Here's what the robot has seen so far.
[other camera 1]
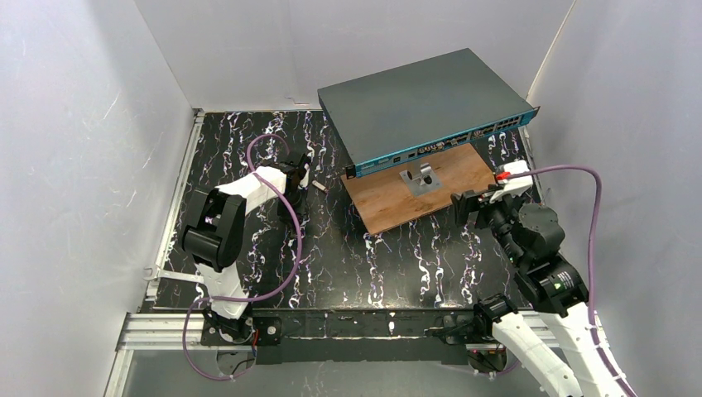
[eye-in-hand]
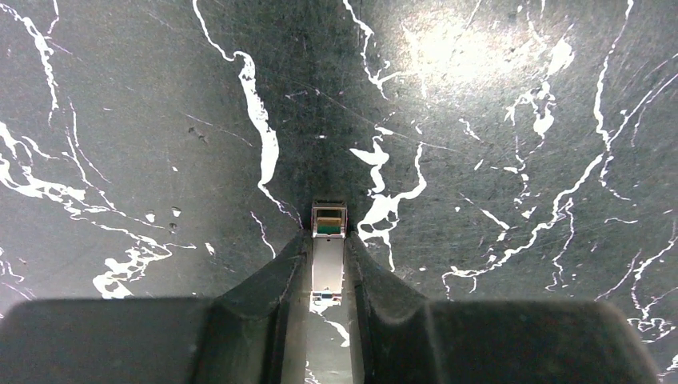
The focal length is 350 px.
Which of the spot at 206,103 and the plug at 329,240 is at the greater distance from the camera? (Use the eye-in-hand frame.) The plug at 329,240.
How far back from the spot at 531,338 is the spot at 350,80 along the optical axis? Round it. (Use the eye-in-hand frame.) 7 centimetres.
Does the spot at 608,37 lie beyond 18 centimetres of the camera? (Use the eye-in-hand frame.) No.
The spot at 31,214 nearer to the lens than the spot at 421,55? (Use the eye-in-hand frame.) No.
